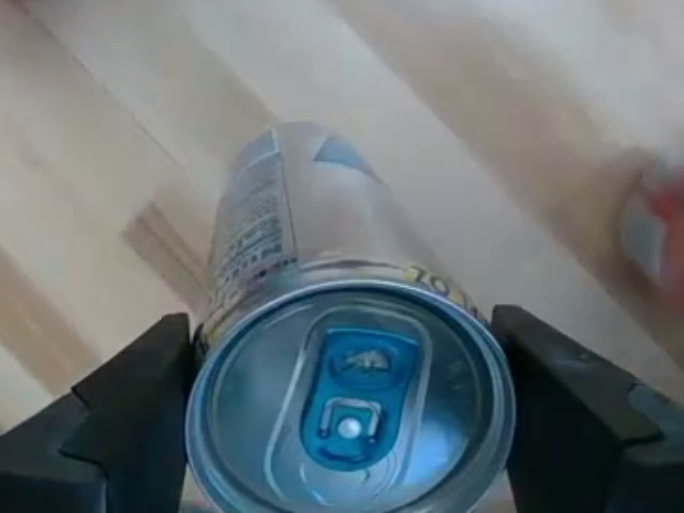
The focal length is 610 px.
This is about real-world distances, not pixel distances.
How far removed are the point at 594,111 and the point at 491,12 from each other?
51mm

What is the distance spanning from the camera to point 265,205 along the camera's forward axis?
4.66 inches

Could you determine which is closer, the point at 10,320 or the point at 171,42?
the point at 171,42

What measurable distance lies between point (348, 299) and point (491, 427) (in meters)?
0.027

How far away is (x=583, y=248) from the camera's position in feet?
0.788

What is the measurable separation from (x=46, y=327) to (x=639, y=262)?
10.03 inches

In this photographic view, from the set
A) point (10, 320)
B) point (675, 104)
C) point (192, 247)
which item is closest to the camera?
point (675, 104)

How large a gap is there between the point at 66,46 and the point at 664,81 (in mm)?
231

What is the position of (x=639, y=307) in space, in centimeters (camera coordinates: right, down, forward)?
(10.9, 1.9, 24.2)

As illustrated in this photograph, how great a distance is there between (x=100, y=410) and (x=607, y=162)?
0.693 ft

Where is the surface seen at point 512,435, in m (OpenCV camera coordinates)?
(0.023, 0.024, 0.088)

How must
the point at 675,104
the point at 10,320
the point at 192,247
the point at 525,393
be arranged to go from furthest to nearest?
the point at 10,320, the point at 192,247, the point at 675,104, the point at 525,393

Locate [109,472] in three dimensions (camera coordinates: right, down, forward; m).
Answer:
(-0.024, 0.022, 0.060)

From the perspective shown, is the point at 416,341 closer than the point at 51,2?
Yes

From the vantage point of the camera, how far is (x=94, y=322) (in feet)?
0.908

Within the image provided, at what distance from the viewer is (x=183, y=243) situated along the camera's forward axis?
0.261m

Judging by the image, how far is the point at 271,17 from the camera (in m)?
0.233

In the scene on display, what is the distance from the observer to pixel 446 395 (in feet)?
0.315

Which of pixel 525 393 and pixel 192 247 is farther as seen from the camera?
pixel 192 247

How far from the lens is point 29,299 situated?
279 millimetres

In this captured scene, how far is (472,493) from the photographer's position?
98 millimetres

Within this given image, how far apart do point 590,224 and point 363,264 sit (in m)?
0.173

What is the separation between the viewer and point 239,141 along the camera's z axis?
0.247 m
